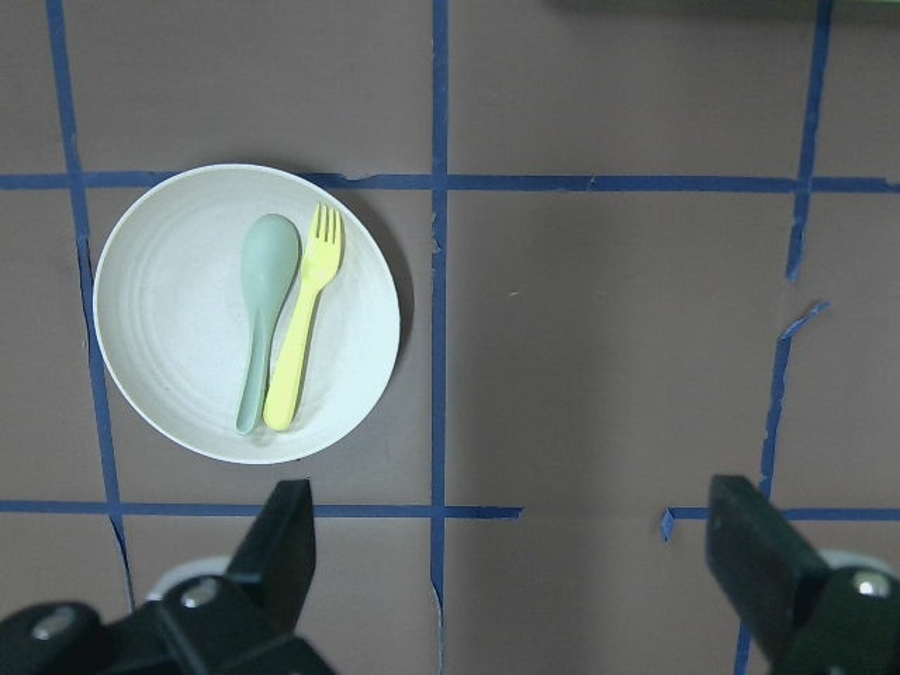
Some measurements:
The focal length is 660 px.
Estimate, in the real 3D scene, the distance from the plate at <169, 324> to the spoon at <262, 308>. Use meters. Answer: 0.069 meters.
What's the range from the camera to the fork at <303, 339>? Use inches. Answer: 17.4 inches.
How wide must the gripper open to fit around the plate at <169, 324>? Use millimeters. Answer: 199 millimeters.
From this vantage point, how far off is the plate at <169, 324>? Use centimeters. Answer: 44.8 centimeters.
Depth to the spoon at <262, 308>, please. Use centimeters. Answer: 43.6 centimeters.
